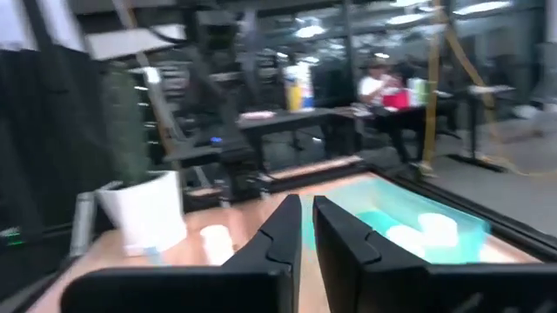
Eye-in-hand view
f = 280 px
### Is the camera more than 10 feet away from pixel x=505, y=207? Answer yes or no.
no

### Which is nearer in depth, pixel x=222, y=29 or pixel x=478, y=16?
pixel x=222, y=29

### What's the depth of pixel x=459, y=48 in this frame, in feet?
11

